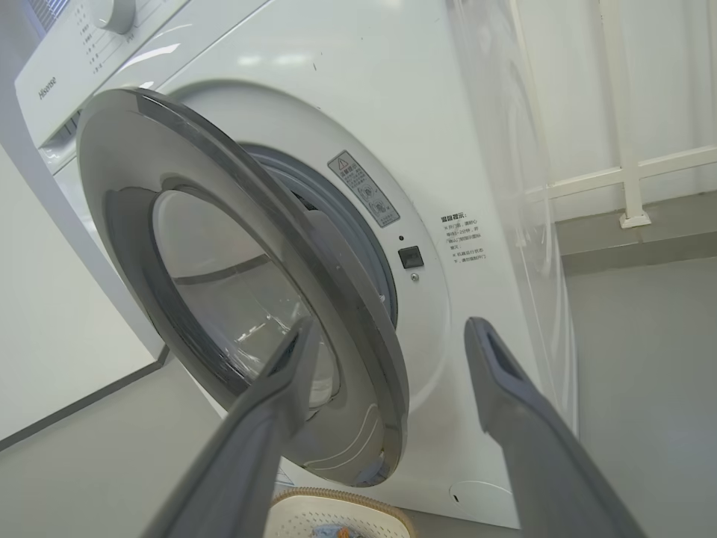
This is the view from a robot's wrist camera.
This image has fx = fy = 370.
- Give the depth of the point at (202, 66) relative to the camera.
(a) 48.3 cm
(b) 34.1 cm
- b
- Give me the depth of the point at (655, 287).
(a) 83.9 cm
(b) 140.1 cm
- a
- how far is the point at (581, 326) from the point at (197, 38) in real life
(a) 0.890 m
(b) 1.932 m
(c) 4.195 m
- a
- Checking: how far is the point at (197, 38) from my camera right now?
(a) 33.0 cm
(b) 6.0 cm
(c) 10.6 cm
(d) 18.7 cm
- a
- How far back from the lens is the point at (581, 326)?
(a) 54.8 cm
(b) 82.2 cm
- b
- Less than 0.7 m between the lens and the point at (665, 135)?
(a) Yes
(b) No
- b
